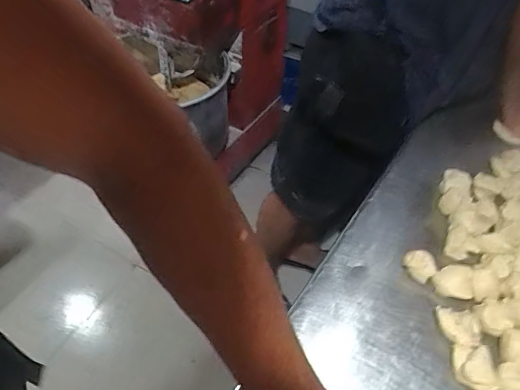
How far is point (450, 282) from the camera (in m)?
0.422
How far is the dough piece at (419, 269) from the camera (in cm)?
43.6
